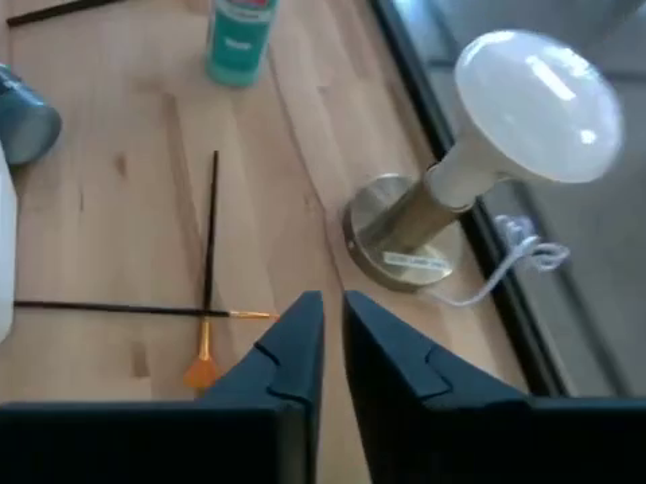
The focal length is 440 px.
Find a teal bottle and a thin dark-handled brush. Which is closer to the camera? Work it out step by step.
Teal bottle: at (242, 59), depth: about 35.7 cm
Thin dark-handled brush: at (201, 375), depth: about 27.3 cm
Depths: 27.3 < 35.7
Closer: thin dark-handled brush
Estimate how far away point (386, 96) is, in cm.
43.6
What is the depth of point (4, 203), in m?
0.249
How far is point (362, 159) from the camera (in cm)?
39.0
